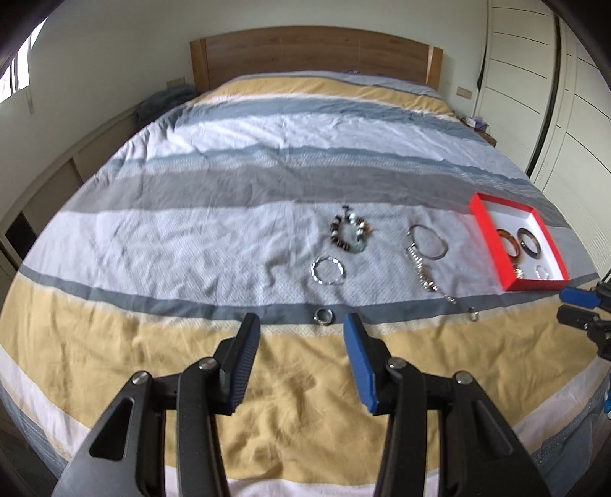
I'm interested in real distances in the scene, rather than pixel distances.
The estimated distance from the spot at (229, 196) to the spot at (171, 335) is 264 mm.
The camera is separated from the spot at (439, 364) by 205 mm.
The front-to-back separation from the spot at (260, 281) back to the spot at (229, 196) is 122 mm.
